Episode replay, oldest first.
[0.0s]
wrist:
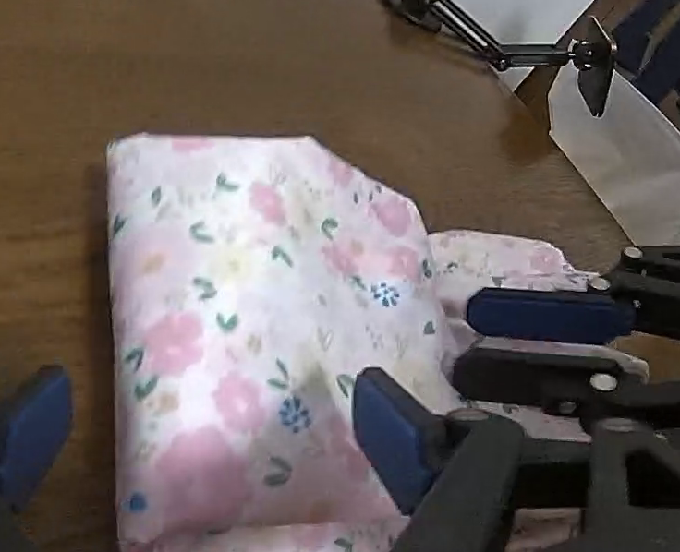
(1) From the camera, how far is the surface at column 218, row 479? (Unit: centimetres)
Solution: That's 15.9 cm.
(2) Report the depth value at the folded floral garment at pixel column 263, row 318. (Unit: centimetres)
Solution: Roughly 18.4 cm from the viewpoint.
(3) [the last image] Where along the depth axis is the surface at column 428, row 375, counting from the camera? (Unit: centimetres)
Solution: About 22.0 cm.
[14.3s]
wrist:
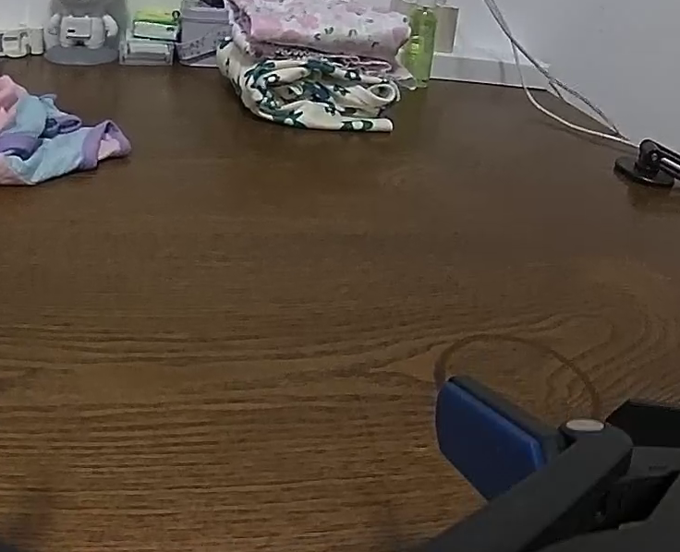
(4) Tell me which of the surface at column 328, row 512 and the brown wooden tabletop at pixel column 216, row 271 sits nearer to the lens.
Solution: The closer one is the surface at column 328, row 512.
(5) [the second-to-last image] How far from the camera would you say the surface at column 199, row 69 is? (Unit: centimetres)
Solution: Roughly 32.8 cm.
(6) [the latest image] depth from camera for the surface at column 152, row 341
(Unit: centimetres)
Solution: It's 28.7 cm away.
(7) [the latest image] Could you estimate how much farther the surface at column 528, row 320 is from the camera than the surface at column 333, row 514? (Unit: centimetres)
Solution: About 12.6 cm further away.
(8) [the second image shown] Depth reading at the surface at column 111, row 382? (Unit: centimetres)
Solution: About 26.0 cm.
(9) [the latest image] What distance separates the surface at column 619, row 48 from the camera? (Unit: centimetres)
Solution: About 87.3 cm from the camera.
